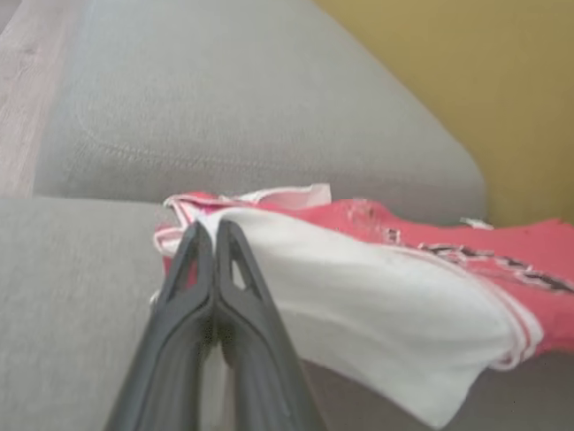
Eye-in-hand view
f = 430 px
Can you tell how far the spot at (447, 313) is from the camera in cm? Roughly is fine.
15 centimetres
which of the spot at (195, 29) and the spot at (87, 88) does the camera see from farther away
the spot at (195, 29)
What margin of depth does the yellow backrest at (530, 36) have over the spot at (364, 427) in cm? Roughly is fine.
41 centimetres
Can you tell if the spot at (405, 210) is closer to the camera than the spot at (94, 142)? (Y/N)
N
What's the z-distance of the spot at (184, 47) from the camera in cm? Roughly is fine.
56 centimetres
